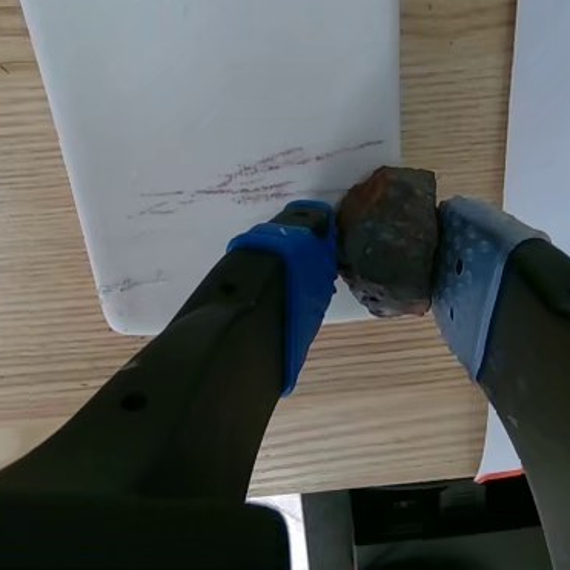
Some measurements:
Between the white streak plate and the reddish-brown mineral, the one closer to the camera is the white streak plate.
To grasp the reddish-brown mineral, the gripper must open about 2.1 cm.
